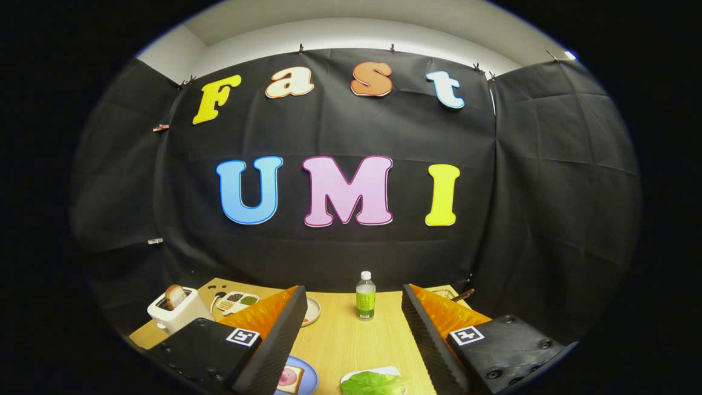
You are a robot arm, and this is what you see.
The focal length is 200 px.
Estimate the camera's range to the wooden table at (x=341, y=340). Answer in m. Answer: 0.430
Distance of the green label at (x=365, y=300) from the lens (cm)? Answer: 52.0
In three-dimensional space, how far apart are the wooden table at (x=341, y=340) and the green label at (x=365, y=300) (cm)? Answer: 16.9
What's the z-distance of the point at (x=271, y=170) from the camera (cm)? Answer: 77.1
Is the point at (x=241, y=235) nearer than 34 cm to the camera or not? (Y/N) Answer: N
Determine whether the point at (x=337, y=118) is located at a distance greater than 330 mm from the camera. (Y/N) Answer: Y
